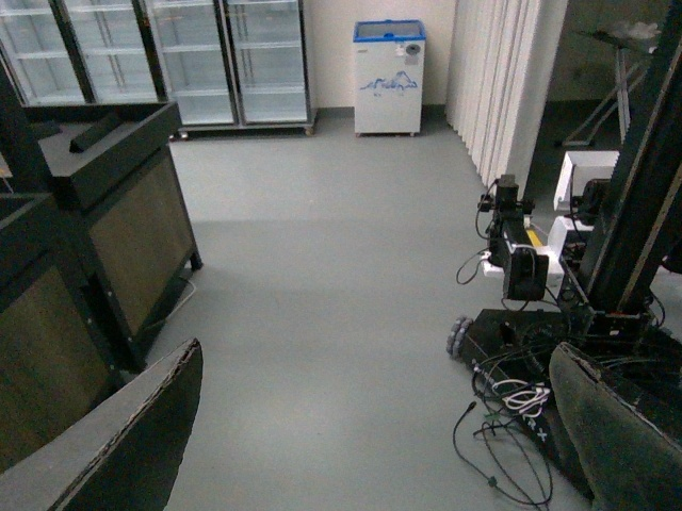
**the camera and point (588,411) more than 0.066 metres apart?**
yes

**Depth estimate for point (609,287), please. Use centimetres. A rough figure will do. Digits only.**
89

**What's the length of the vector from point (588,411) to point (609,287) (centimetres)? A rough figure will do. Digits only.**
95

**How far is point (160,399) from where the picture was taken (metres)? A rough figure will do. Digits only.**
0.08

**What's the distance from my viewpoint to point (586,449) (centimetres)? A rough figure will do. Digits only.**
9

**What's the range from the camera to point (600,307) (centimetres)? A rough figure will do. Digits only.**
91

